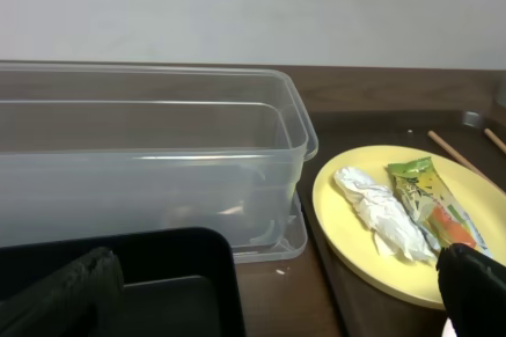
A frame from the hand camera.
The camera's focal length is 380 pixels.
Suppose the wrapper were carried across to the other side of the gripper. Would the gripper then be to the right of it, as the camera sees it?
yes
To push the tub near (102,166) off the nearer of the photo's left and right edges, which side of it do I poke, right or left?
right
